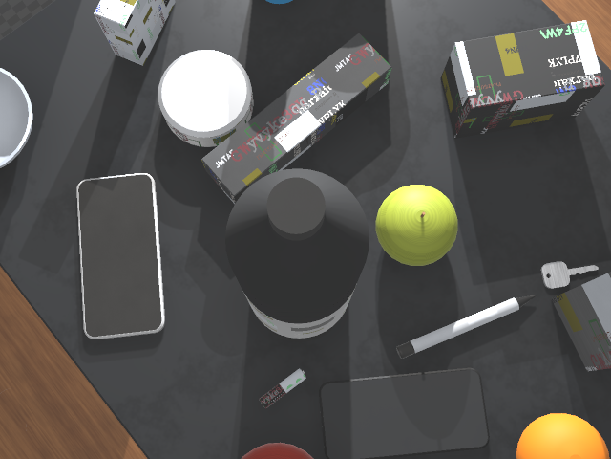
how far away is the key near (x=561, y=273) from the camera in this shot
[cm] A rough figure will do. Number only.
71

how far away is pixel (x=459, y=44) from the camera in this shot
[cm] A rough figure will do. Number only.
68

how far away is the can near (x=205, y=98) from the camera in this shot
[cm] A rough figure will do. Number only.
71

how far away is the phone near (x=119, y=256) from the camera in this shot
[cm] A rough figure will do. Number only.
71

